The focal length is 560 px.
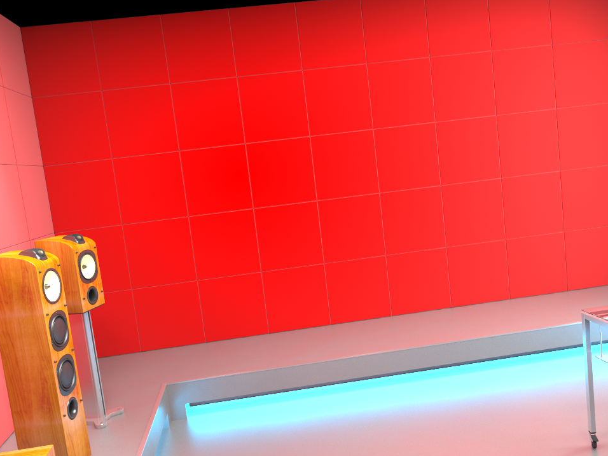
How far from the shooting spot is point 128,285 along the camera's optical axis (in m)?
4.30

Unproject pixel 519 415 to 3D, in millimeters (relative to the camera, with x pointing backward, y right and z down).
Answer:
(-3180, 1215, 1056)

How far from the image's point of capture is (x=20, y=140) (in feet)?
12.3

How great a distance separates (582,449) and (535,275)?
2.09 meters

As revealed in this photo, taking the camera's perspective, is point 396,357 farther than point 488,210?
No

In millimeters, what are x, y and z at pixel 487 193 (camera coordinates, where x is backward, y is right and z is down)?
(-4553, 1474, -276)

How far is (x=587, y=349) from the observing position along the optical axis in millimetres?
2723

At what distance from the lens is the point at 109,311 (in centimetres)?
430

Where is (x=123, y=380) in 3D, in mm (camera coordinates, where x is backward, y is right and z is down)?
(-3750, -1207, 1021)

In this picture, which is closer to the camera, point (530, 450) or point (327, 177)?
point (530, 450)

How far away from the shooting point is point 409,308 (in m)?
4.57

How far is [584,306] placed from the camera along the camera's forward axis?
4.23 metres

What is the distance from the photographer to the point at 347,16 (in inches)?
169

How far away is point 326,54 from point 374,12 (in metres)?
0.48

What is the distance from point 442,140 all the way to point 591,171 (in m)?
1.28

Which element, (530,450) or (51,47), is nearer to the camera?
(530,450)

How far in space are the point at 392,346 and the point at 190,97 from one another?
2.33 m

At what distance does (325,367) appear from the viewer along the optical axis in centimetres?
371

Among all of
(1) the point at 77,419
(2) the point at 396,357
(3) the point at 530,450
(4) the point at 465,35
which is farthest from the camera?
(4) the point at 465,35

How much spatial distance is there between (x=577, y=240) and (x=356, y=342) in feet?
6.96

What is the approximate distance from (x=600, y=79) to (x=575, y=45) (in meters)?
0.34

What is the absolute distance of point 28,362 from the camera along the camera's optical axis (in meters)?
2.46

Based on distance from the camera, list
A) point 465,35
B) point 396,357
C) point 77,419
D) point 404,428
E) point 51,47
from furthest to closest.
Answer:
point 465,35, point 51,47, point 396,357, point 404,428, point 77,419
